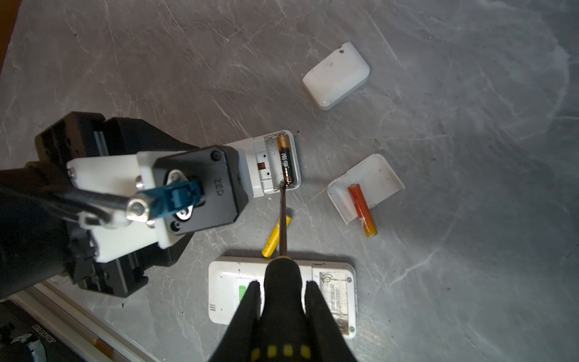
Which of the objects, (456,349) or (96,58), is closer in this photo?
(456,349)

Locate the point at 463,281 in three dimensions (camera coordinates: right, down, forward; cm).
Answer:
(14.3, 7.8, 15.9)

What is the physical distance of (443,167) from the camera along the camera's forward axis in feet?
0.553

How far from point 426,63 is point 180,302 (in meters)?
0.330

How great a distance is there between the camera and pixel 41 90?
0.320 metres

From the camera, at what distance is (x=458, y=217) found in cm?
16.3

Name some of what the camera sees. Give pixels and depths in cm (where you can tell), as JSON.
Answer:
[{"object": "upturned white cover", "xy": [381, 175], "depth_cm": 17.9}, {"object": "orange-red battery", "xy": [362, 210], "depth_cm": 17.4}, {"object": "yellow battery", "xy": [275, 234]}]

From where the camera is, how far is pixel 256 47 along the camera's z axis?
0.224 meters

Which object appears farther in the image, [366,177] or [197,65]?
[197,65]

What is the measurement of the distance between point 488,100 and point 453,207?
0.282 feet

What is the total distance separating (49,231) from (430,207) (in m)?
0.246

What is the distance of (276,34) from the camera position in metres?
0.219

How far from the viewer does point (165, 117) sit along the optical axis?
0.819 feet

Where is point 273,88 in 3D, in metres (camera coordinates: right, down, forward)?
(-0.010, -0.086, 0.215)

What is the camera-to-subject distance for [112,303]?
9.81 inches

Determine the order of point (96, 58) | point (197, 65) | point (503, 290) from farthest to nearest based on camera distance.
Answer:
1. point (96, 58)
2. point (197, 65)
3. point (503, 290)

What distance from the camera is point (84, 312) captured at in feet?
0.927

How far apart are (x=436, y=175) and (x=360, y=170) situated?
61 millimetres
